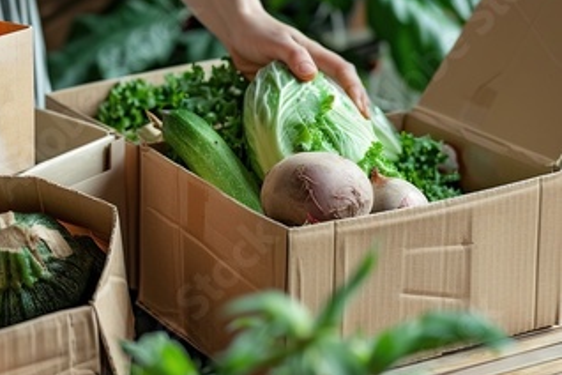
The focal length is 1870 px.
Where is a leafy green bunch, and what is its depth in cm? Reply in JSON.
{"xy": [181, 94], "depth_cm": 177.9}
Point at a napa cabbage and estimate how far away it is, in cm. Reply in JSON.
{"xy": [310, 121], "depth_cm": 165.1}
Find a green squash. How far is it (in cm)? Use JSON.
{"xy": [7, 271], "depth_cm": 139.2}
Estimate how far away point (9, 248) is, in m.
1.401
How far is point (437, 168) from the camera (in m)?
1.693
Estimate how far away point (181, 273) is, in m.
1.556
